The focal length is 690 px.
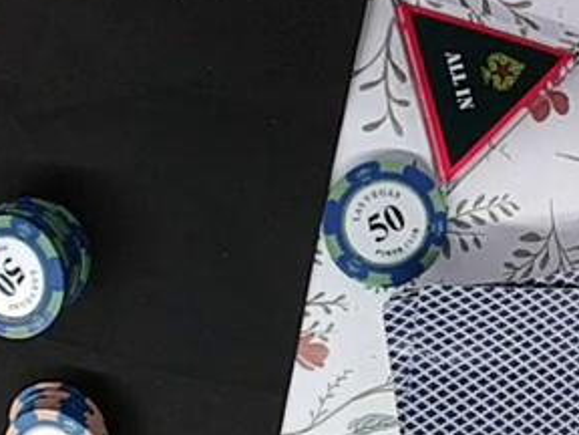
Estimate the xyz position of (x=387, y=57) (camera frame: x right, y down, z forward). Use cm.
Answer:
(3.1, -5.2, 21.7)

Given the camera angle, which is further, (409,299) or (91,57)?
(91,57)

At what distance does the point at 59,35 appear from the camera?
22.3cm

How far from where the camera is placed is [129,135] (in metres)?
0.225

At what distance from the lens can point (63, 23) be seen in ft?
0.730

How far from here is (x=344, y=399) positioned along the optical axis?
0.230 m

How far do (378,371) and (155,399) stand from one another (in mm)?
79

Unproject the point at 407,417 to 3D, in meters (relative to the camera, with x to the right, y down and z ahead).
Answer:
(0.036, 0.062, 0.203)

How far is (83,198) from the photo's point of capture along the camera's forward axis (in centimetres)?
22.8

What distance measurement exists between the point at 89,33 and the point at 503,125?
14.1 centimetres

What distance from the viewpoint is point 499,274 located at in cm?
22.1

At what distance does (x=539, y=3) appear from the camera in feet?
0.689

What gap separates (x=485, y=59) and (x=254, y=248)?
97mm

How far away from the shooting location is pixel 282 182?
0.222m

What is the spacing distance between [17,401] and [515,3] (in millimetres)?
225

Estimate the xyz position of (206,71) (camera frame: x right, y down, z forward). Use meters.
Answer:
(-0.028, -0.047, 0.220)

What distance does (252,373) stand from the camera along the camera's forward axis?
0.755 ft

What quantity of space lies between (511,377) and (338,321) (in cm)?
6.0

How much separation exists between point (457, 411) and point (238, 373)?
0.246ft

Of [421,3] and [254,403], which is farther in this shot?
[254,403]
